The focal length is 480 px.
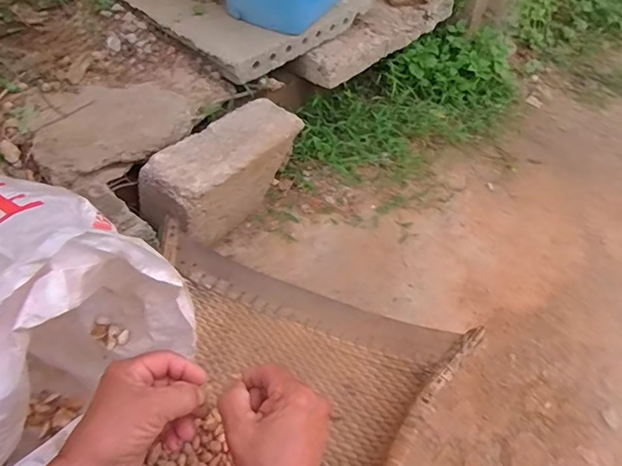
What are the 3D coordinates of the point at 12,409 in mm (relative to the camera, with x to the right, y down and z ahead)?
(-269, 158, 438)

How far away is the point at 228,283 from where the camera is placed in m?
0.81

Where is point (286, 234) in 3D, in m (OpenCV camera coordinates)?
(-0.057, 0.002, 1.100)

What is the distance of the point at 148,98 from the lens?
3.283 ft

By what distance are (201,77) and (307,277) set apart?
0.52m

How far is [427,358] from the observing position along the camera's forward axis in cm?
71.7

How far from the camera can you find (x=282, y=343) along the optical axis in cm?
78.0

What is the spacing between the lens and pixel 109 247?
45.0 centimetres

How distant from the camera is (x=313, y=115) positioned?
1.29 meters

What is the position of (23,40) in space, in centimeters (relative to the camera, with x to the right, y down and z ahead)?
(-64.9, -43.4, 105.4)

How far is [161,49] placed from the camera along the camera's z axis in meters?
1.10

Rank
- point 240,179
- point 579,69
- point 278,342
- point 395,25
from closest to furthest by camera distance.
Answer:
1. point 278,342
2. point 240,179
3. point 395,25
4. point 579,69

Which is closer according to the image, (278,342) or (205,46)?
(278,342)

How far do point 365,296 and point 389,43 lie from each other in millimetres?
725

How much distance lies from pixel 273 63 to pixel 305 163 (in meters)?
0.26

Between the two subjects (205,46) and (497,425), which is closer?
(497,425)

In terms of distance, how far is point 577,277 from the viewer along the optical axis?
1123 mm

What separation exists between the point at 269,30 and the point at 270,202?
0.41 meters

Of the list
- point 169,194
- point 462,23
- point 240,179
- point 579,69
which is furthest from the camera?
point 579,69

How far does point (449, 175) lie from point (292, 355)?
74.0 cm

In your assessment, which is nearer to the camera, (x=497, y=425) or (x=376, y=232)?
(x=497, y=425)

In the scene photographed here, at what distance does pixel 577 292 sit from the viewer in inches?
43.12

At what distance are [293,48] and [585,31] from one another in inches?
52.15
